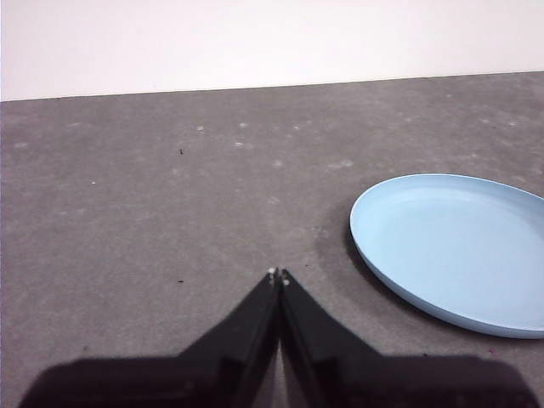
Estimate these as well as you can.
Which sits further from the lens, the spot at column 240, row 186 or the spot at column 296, row 337? Format: JSON
Answer:
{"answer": "spot at column 240, row 186"}
Which is the far one, the spot at column 234, row 256 or the spot at column 204, row 64? Format: JSON
Answer:
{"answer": "spot at column 204, row 64"}
checking depth order, the spot at column 466, row 365 or the spot at column 454, row 307 nearer the camera? Format: JSON
Answer:
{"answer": "spot at column 466, row 365"}
From the camera, how far is the spot at column 474, row 180 (centimetres)? No need to be exact. Format: JSON
Answer:
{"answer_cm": 39}
